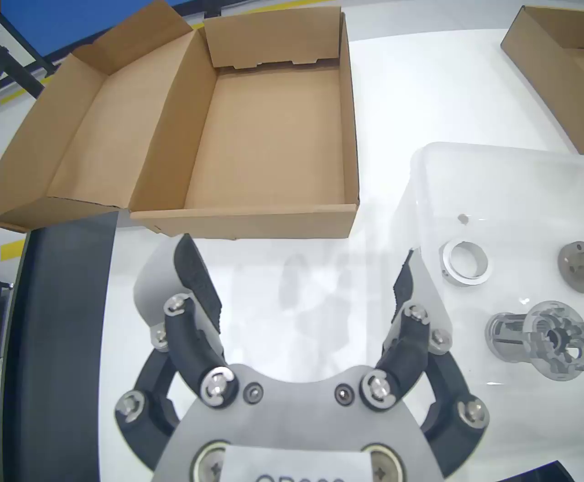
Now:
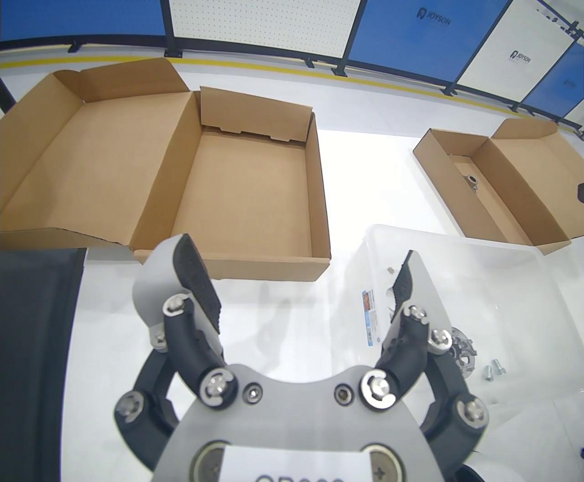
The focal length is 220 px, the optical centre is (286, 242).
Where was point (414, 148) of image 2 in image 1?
[502, 41]
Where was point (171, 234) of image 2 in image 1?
[186, 197]
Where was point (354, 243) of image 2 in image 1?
[409, 182]
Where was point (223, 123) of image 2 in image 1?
[235, 59]
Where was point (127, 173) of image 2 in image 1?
[133, 134]
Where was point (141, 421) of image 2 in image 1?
on the gripper
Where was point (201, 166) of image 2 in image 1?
[216, 115]
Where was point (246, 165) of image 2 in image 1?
[265, 103]
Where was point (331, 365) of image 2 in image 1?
[368, 340]
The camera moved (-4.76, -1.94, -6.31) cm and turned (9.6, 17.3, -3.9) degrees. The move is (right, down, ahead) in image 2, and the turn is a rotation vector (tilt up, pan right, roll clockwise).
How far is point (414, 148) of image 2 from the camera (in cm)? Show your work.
In image 1: (502, 41)
Lens distortion: too large to triangulate
Depth by eye ≈ 53.0 cm
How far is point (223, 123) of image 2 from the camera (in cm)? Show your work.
In image 1: (235, 59)
Lens distortion: too large to triangulate
Depth by eye ≈ 40.9 cm
